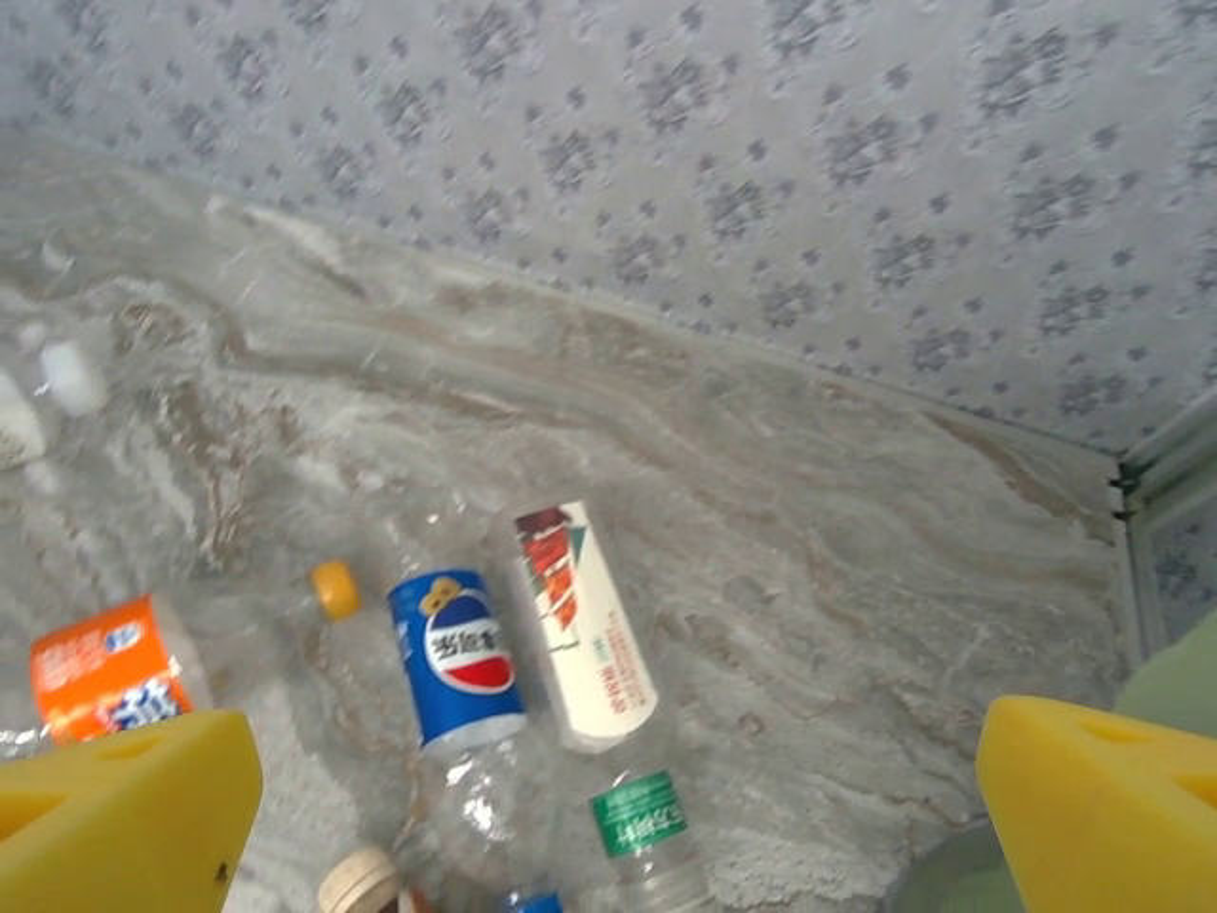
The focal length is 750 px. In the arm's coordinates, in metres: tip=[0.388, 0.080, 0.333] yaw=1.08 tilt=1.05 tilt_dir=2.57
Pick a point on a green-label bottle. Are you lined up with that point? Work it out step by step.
Green-label bottle: at (639, 822)
Spot straight below the gripper: (522, 909)
Error right in the image ~ 0.049 m
Error up in the image ~ 0.031 m
Image right, in the arm's axes = (cos(yaw), sin(yaw)) = (cos(1.08), sin(1.08)) = (0.471, 0.882)
Image up, in the arm's axes = (-sin(yaw), cos(yaw)) = (-0.882, 0.471)
Move = error right * image right + error up * image up = 0.049 * (0.471, 0.882) + 0.031 * (-0.882, 0.471) = (-0.004, 0.058) m
Goal = tip + move = (0.388, 0.080) + (-0.004, 0.058) = (0.384, 0.138) m
Distance to move = sqrt((-0.004)**2 + 0.058**2) = 0.058 m
Lined up (within 0.02 m)? 0.058 >= 0.02, so no
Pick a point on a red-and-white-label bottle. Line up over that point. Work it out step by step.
Red-and-white-label bottle: at (584, 619)
Spot straight below the gripper: (522, 909)
Error right in the image ~ 0.021 m
Error up in the image ~ 0.118 m
Image right, in the arm's axes = (cos(yaw), sin(yaw)) = (cos(1.08), sin(1.08)) = (0.471, 0.882)
Image up, in the arm's axes = (-sin(yaw), cos(yaw)) = (-0.882, 0.471)
Move = error right * image right + error up * image up = 0.021 * (0.471, 0.882) + 0.118 * (-0.882, 0.471) = (-0.094, 0.074) m
Goal = tip + move = (0.388, 0.080) + (-0.094, 0.074) = (0.294, 0.154) m
Distance to move = sqrt((-0.094)**2 + 0.074**2) = 0.120 m
Lined up before moving (within 0.02 m)? 0.120 >= 0.02, so no
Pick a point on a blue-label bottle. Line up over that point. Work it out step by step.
Blue-label bottle: at (457, 655)
Spot straight below the gripper: (522, 909)
Error right in the image ~ -0.038 m
Error up in the image ~ 0.099 m
Image right, in the arm's axes = (cos(yaw), sin(yaw)) = (cos(1.08), sin(1.08)) = (0.471, 0.882)
Image up, in the arm's axes = (-sin(yaw), cos(yaw)) = (-0.882, 0.471)
Move = error right * image right + error up * image up = -0.038 * (0.471, 0.882) + 0.099 * (-0.882, 0.471) = (-0.105, 0.013) m
Goal = tip + move = (0.388, 0.080) + (-0.105, 0.013) = (0.283, 0.093) m
Distance to move = sqrt((-0.105)**2 + 0.013**2) = 0.106 m
Lined up before moving (within 0.02 m)? 0.106 >= 0.02, so no
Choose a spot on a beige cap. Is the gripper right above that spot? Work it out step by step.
Beige cap: at (356, 881)
Spot straight below the gripper: (522, 909)
Error right in the image ~ -0.074 m
Error up in the image ~ 0.008 m
Image right, in the arm's axes = (cos(yaw), sin(yaw)) = (cos(1.08), sin(1.08)) = (0.471, 0.882)
Image up, in the arm's axes = (-sin(yaw), cos(yaw)) = (-0.882, 0.471)
Move = error right * image right + error up * image up = -0.074 * (0.471, 0.882) + 0.008 * (-0.882, 0.471) = (-0.042, -0.061) m
Goal = tip + move = (0.388, 0.080) + (-0.042, -0.061) = (0.346, 0.019) m
Distance to move = sqrt((-0.042)**2 + (-0.061)**2) = 0.074 m
Lined up (within 0.02 m)? 0.074 >= 0.02, so no
